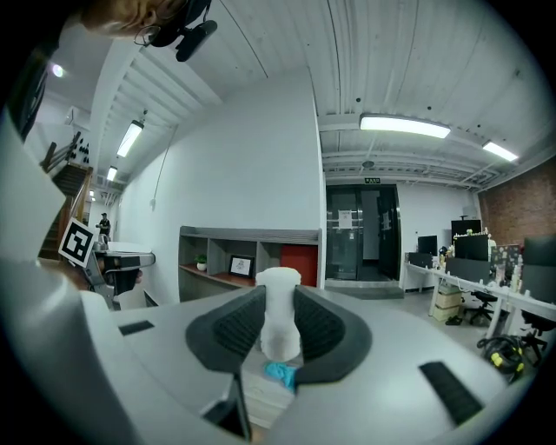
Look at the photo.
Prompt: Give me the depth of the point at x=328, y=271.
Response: 120.6 inches

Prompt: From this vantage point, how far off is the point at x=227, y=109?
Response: 41.3 inches

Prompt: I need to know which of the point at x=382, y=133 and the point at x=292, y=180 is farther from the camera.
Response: the point at x=382, y=133

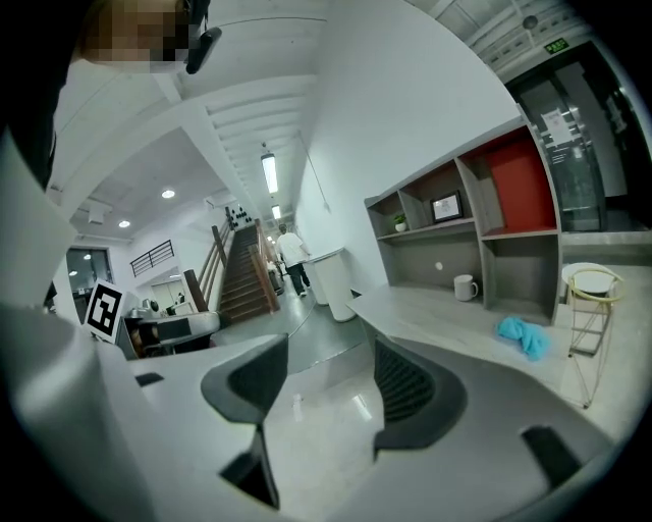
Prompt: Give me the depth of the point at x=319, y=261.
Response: 62.6 inches

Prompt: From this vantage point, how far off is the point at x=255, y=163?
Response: 91.9 inches

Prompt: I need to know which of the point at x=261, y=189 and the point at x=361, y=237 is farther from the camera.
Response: the point at x=261, y=189

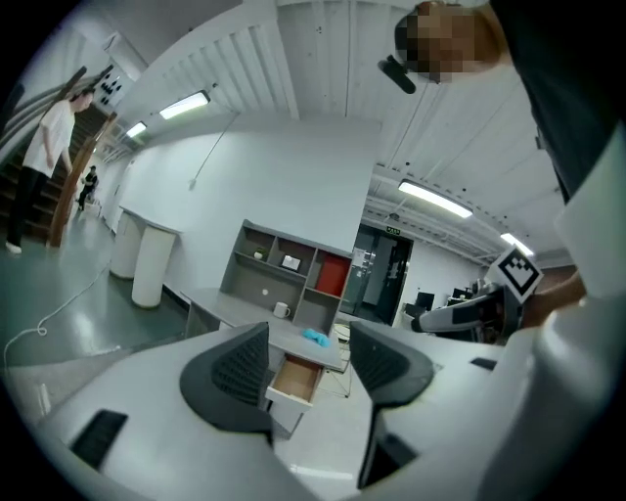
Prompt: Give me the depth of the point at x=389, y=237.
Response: 155.5 inches

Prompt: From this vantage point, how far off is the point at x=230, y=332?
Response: 2.7 inches

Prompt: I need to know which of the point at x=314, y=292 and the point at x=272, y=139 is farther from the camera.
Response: the point at x=272, y=139

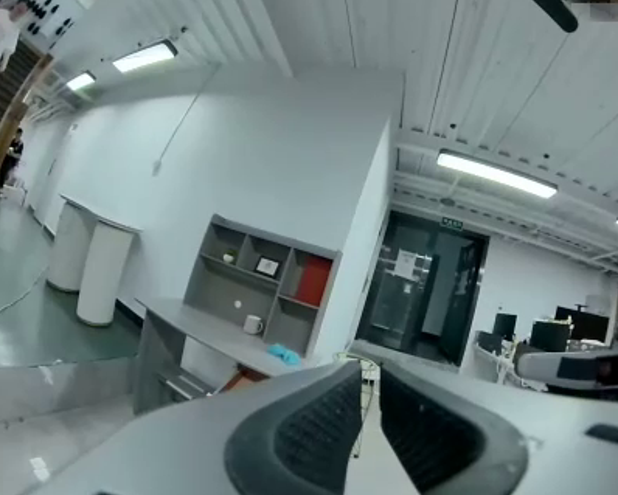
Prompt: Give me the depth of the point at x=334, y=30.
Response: 58.3 inches

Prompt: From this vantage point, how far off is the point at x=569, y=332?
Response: 45.0 inches

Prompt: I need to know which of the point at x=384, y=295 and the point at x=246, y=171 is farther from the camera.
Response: the point at x=384, y=295

